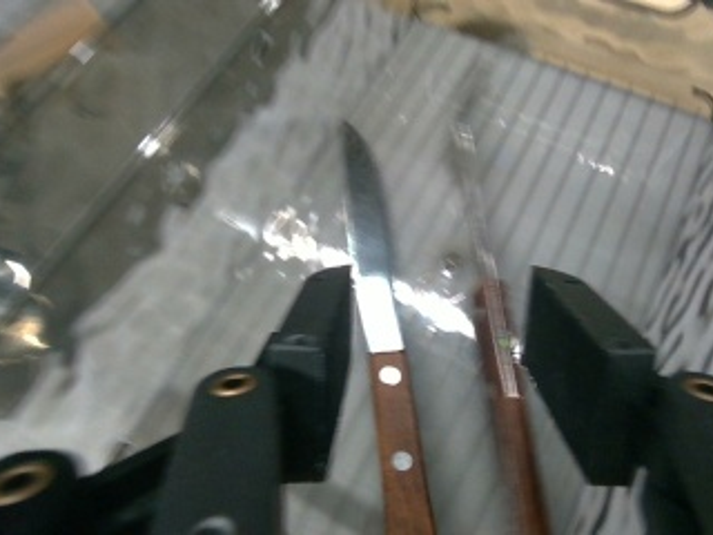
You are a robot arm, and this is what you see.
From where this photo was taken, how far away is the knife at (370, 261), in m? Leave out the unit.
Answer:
0.19
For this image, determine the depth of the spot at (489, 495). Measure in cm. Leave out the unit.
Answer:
16
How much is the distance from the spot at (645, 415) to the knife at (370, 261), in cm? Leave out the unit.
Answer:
13
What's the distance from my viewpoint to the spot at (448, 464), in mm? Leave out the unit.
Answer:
163
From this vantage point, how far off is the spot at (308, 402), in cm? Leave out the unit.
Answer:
7
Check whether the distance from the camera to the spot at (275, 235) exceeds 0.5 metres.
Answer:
nope
